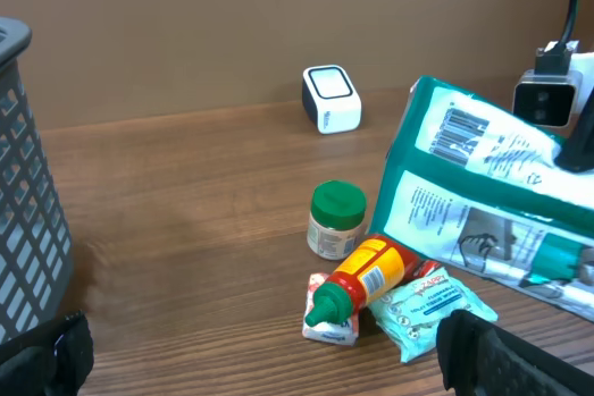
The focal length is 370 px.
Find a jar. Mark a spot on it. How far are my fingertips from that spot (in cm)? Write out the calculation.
Where the fingertips would meet: pixel (266, 329), depth ≈ 9.5 cm
Jar: pixel (339, 198), depth ≈ 44.8 cm
Ahead = object depth - fingertip depth = 44.8 - 9.5 = 35.3 cm
Right of the fingertips ≈ 8.4 cm
Down from the fingertips ≈ -3.5 cm
Distance = sqrt(ahead^2 + right^2 + down^2) = sqrt(35.3^2 + 8.4^2 + (-3.5)^2) = 36.5 cm
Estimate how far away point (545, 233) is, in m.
0.23
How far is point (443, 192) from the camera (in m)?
0.27
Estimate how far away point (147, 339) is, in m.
0.40
